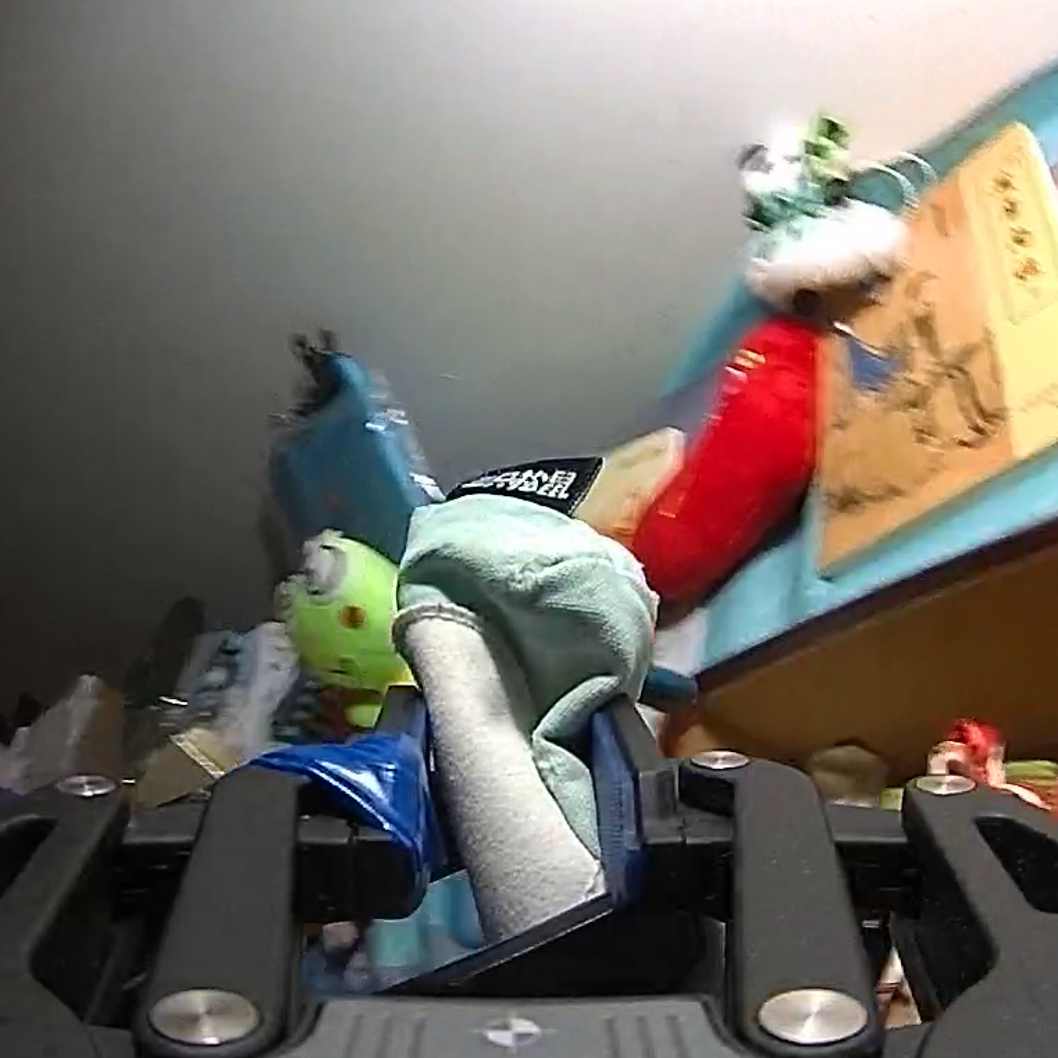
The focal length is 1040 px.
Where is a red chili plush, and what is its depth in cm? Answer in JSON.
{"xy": [750, 463], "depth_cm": 56.8}
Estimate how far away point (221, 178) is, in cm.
75.4
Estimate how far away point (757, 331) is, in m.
0.640
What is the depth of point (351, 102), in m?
0.673
